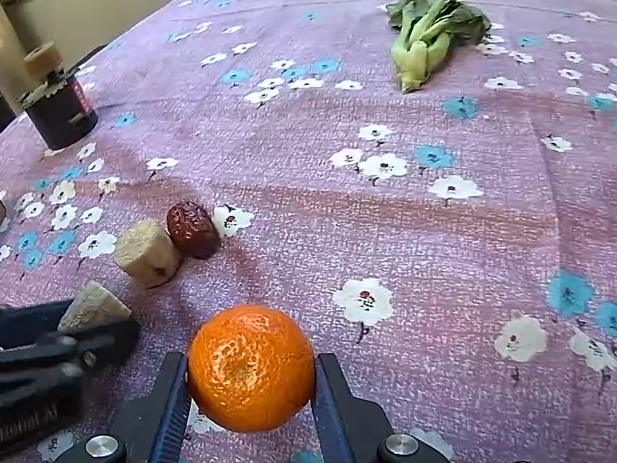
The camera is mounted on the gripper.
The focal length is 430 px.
Q1. Does the orange at (250, 354) stretch wider than 0.02m?
A1. Yes.

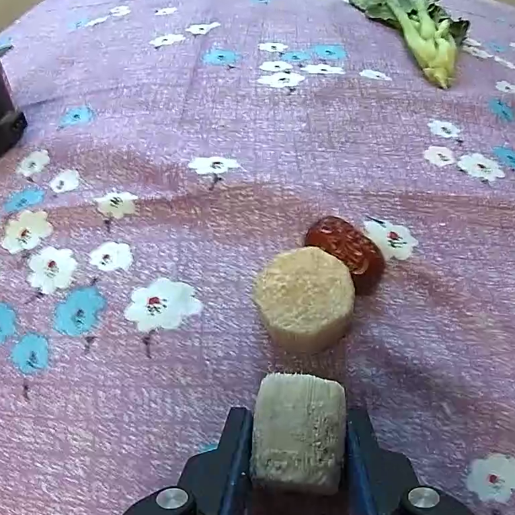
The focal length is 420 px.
Q2. Does the pale fuzzy block at (300, 413) stretch wider than 0.011m?
A2. Yes.

